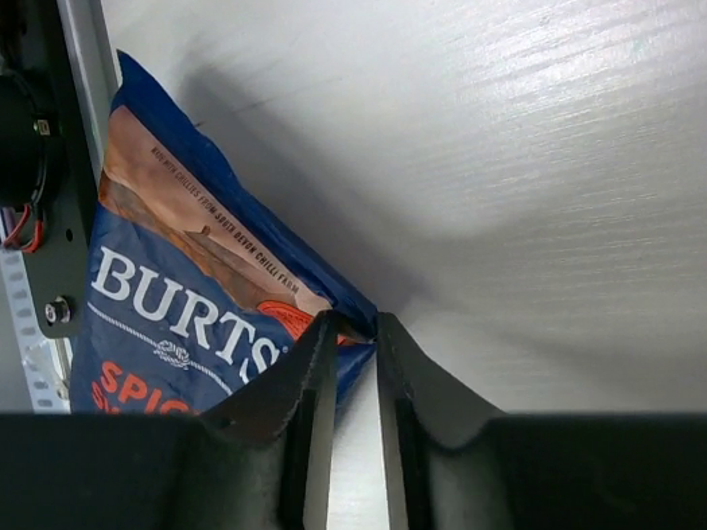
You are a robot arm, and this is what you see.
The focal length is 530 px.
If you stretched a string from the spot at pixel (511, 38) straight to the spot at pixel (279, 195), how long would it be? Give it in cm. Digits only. 9
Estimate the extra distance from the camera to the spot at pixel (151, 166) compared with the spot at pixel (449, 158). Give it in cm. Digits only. 2
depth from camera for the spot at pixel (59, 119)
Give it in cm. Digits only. 24
